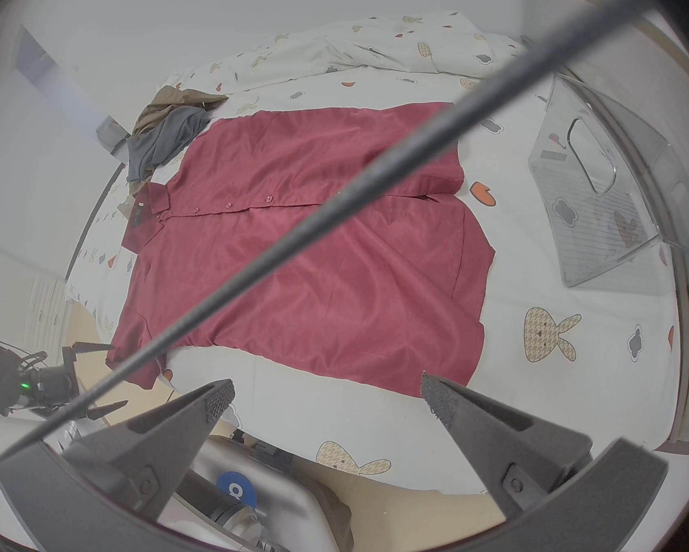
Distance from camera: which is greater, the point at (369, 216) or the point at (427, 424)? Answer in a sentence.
Of the point at (369, 216) and the point at (427, 424), the one with the larger depth is the point at (369, 216).
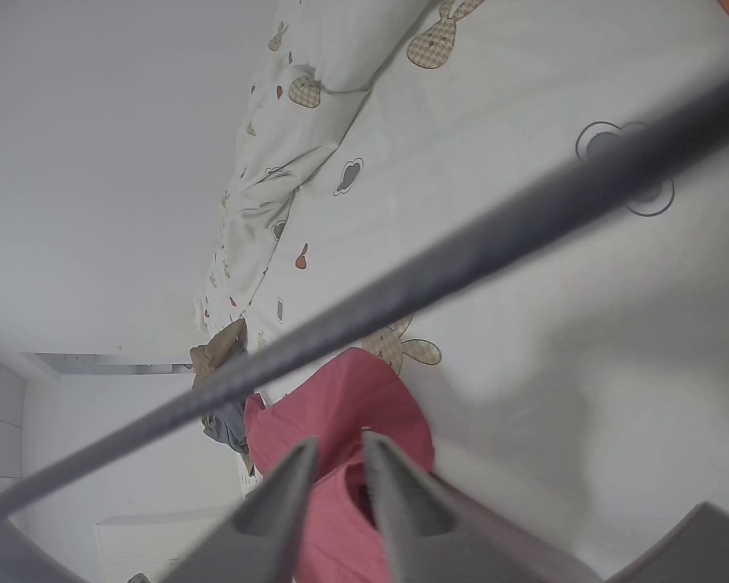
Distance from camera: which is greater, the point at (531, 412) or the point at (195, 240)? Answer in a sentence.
Of the point at (531, 412) and the point at (195, 240), the one with the larger depth is the point at (195, 240).
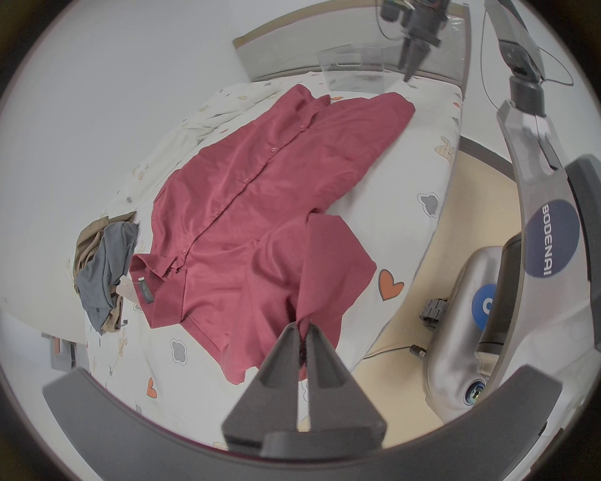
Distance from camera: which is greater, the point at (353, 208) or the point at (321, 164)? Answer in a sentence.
Of the point at (353, 208) and the point at (321, 164), the one with the larger depth is the point at (321, 164).
